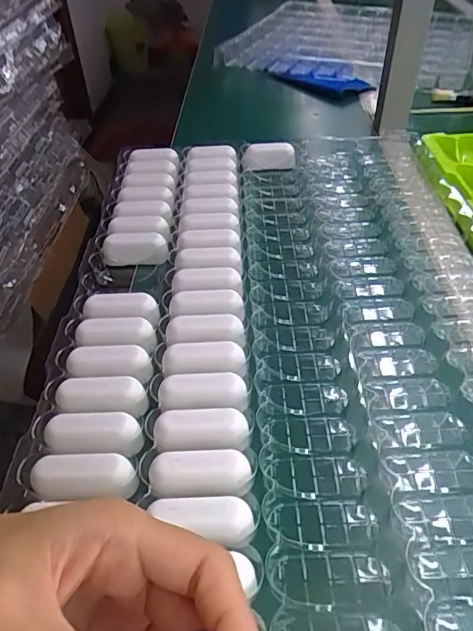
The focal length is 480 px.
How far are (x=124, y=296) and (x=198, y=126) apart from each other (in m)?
0.92

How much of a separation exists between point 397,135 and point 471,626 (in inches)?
23.42

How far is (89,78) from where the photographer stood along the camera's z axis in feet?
8.04

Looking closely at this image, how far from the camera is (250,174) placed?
0.59 m

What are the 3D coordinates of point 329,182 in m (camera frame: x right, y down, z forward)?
(0.117, -0.167, 0.599)

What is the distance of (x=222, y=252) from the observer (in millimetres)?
454

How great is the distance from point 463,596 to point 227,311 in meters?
0.25

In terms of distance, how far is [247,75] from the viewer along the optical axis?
3.108 ft

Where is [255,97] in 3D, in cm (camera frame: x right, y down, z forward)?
(3.9, -44.7, 97.5)

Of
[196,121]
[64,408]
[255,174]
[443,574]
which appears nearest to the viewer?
[443,574]

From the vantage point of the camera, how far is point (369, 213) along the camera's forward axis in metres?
0.53

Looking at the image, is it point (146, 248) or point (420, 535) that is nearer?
point (420, 535)

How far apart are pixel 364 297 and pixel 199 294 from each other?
15.1cm

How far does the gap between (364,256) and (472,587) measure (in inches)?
11.98

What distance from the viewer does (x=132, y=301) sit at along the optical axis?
0.41 m

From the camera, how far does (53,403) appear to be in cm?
33.8

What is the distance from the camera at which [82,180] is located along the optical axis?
3.894 feet

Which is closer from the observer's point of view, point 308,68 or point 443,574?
point 443,574

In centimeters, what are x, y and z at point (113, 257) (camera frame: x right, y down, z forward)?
(-12.3, -5.8, 47.7)

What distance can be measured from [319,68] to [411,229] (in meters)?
0.52

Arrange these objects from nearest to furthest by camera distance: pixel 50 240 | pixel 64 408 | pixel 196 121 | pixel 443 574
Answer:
1. pixel 443 574
2. pixel 64 408
3. pixel 50 240
4. pixel 196 121

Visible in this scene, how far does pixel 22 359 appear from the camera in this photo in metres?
1.02

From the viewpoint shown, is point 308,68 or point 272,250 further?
point 308,68
